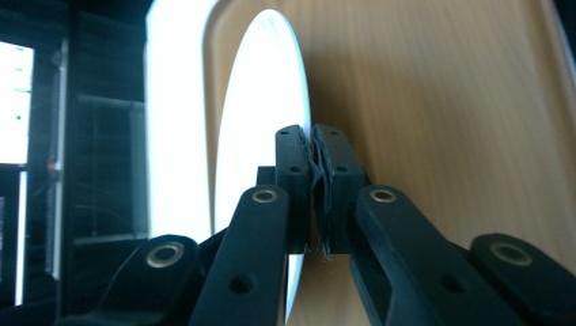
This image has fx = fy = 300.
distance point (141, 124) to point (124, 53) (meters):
0.42
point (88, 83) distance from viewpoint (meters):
1.61
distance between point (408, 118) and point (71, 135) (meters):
1.52
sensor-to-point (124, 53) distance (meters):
1.71
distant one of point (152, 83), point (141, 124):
point (141, 124)
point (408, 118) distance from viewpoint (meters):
0.15
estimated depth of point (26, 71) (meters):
1.40
